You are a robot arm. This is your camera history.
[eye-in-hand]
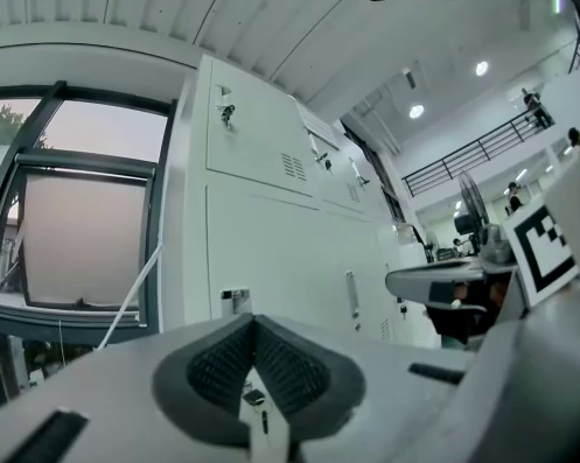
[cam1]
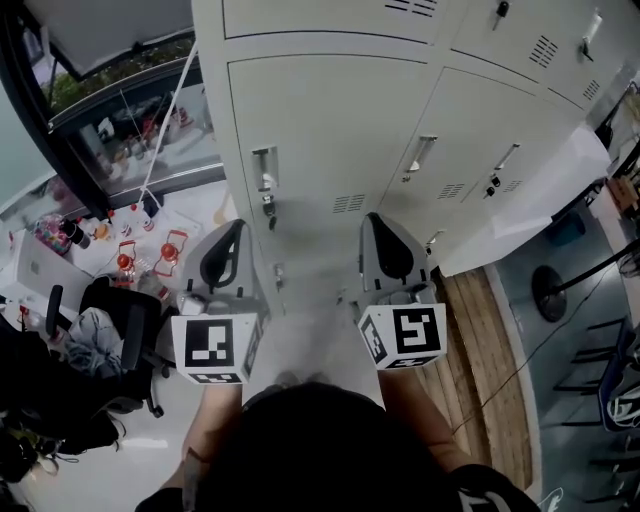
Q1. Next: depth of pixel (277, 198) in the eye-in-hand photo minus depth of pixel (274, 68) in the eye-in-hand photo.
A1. -86.0 cm

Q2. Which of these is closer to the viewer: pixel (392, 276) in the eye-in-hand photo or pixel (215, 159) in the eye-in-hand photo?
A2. pixel (392, 276) in the eye-in-hand photo

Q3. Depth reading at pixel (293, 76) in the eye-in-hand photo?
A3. 129.6 cm

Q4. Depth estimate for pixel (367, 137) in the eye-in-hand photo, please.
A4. 470.7 cm

